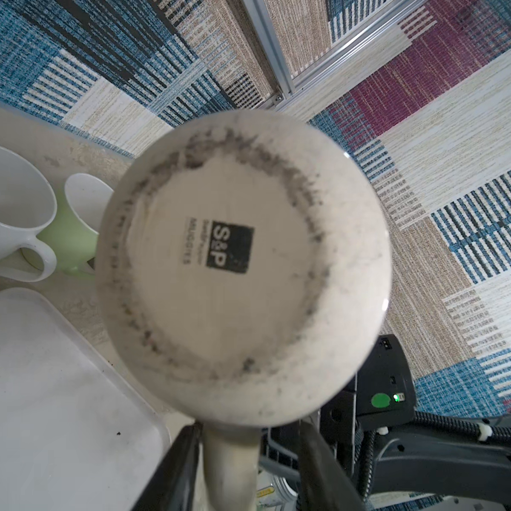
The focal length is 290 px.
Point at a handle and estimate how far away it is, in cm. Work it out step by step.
Location: (233, 460)
Opposite edges: (203, 466), (258, 470)
Size in the image = √((258 − 203)² + (470 − 466)²) = 55 px
True size ≈ 1.7 cm
Distance = focal length × true size / size in the image = 290 × 1.7 / 55 = 9.0 cm
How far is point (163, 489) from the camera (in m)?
0.064
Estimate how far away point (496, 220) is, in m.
0.579
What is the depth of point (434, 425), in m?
0.256
